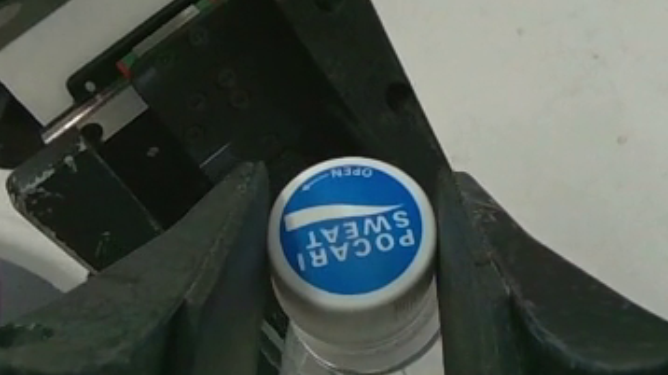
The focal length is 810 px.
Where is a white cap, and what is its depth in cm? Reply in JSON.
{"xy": [353, 236], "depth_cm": 13.3}
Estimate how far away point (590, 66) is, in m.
0.614
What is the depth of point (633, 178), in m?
0.549
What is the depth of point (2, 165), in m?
0.326
